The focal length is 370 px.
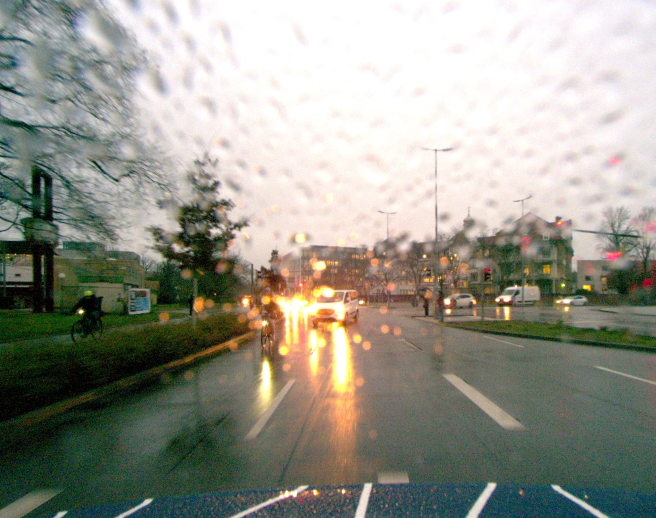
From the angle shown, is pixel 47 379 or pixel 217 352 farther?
pixel 217 352

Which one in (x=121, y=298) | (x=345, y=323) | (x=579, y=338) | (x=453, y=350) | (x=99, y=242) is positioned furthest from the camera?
(x=121, y=298)

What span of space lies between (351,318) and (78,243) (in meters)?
15.2

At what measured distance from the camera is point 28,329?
16.1 meters

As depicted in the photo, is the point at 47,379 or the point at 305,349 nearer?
the point at 47,379

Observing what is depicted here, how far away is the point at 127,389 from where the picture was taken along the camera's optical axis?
7.09 metres

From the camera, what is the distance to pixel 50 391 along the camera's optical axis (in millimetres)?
5743

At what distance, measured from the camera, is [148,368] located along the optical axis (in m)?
8.17

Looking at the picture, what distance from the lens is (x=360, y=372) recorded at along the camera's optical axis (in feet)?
25.3

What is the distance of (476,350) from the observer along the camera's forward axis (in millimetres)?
9827

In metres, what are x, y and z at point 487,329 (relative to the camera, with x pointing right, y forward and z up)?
(6.67, 14.32, -2.93)

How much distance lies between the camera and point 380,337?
557 inches

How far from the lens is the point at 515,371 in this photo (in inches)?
277

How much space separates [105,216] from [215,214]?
28.0 ft

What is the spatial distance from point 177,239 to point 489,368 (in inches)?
380

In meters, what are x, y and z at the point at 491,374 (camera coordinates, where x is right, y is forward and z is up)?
(3.36, 6.93, -2.35)

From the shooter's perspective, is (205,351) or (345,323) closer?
(205,351)

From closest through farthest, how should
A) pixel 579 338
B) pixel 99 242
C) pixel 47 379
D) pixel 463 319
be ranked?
pixel 47 379, pixel 579 338, pixel 99 242, pixel 463 319

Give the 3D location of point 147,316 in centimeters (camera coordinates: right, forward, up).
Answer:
(-1183, 2587, -400)

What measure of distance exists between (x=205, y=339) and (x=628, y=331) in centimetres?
1401

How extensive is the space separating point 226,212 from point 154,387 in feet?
21.9

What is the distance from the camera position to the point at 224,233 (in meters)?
13.4

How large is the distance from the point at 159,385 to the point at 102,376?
1.87m
